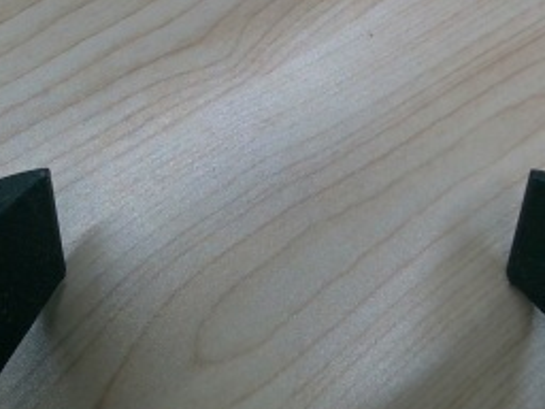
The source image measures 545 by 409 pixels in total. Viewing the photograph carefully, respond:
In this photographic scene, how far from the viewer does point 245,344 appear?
0.298ft

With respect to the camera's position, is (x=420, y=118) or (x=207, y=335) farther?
(x=420, y=118)

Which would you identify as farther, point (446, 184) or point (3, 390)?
point (446, 184)

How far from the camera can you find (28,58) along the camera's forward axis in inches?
4.42

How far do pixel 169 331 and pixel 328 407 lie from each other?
3.3cm

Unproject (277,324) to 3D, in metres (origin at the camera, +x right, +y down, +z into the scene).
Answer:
(0.001, 0.024, 0.092)

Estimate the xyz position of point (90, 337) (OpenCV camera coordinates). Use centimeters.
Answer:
(-3.6, 2.6, 8.9)

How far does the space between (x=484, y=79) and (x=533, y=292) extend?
5.6 cm

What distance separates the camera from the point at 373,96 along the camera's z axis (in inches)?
4.45

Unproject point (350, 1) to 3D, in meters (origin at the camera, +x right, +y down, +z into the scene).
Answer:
(0.021, -0.055, 0.124)

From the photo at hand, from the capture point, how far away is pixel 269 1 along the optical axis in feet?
0.404

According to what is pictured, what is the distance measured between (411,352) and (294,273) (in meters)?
0.027

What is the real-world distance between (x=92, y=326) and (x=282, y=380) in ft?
0.126

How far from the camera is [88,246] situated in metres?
0.096

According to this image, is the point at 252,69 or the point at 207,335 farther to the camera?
the point at 252,69

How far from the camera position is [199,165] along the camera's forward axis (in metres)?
0.104

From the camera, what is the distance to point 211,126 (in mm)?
108

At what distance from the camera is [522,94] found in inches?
4.55

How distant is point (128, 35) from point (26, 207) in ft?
0.209

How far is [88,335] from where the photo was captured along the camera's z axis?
9.0cm

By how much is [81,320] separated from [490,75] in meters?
0.111
